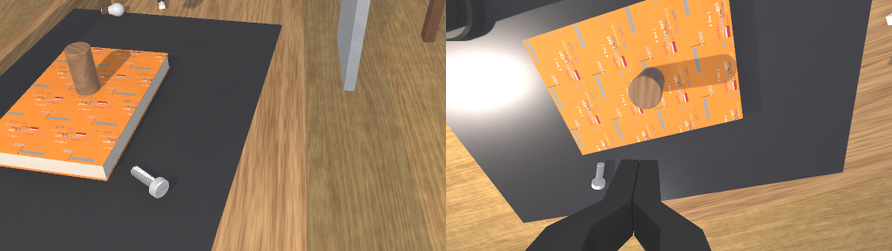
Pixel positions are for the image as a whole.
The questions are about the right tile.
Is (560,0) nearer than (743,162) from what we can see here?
Yes

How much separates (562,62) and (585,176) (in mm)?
205

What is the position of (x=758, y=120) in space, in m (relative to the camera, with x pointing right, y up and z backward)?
(0.139, 0.008, -0.294)

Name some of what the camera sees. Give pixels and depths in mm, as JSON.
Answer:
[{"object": "book", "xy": [632, 45], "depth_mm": 231}, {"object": "bolt", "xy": [599, 179], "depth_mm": 328}, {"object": "cylinder", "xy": [647, 88], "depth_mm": 186}]

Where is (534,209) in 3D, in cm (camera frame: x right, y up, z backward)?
(-27.3, -17.2, -38.5)

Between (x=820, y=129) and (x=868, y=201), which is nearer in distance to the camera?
(x=820, y=129)

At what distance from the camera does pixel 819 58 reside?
25.6cm

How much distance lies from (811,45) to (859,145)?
0.637 ft

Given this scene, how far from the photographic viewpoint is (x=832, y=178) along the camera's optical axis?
337 mm

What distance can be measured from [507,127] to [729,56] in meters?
0.357

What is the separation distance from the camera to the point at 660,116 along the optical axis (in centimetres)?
26.8

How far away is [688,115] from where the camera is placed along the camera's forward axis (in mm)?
267

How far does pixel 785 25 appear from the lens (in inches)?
9.47

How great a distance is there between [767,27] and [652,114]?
186 mm

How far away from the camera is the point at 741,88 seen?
0.901ft

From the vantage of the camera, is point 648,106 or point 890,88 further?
point 890,88

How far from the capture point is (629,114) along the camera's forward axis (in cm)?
26.7
